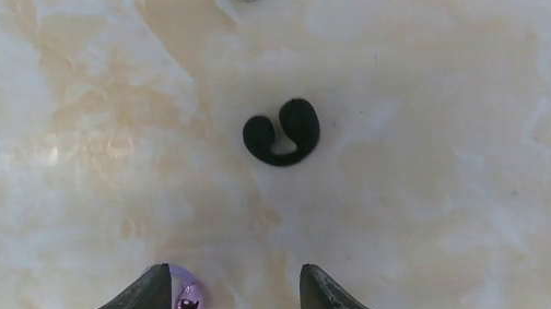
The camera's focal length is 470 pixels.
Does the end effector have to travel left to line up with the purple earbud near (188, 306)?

Yes.

